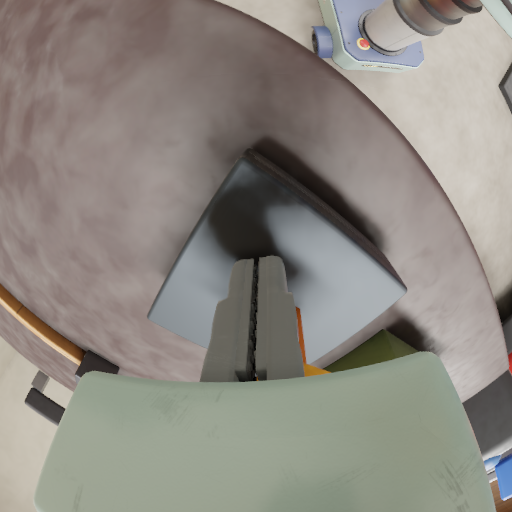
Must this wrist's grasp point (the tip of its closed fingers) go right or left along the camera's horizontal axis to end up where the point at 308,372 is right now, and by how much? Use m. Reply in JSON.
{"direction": "right", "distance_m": 0.019}

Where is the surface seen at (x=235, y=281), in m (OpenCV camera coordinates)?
(-0.008, 0.011, 0.095)

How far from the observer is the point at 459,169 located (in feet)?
2.856

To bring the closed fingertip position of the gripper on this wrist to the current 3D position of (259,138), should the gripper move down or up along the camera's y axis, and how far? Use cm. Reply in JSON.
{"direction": "up", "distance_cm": 6.5}

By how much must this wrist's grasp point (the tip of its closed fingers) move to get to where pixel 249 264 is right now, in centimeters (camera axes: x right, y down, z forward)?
(-0.5, 0.9, -2.9)

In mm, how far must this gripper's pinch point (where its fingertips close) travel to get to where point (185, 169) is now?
70

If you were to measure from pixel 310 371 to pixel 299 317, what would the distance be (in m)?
0.043

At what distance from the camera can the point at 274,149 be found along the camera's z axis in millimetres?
130

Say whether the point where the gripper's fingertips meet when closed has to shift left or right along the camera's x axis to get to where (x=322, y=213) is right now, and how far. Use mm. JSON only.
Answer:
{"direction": "right", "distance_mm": 29}

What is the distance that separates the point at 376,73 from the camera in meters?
0.700

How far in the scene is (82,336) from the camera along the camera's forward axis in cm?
26.0

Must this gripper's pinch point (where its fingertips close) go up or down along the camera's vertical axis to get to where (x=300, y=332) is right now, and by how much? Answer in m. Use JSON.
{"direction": "down", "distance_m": 0.046}

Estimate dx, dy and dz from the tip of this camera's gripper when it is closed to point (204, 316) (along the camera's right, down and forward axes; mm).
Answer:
(-36, 44, 9)

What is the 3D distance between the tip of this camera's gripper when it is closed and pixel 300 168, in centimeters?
5.5

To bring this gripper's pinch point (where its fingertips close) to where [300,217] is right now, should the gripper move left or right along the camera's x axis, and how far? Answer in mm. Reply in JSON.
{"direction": "right", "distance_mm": 18}

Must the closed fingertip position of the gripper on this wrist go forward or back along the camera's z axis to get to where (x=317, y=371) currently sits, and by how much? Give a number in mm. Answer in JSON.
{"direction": "back", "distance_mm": 45}

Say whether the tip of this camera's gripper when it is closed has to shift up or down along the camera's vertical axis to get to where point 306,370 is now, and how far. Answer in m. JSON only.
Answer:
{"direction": "down", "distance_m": 0.052}

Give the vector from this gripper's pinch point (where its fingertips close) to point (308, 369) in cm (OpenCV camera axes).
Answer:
(2.0, 5.3, -4.7)
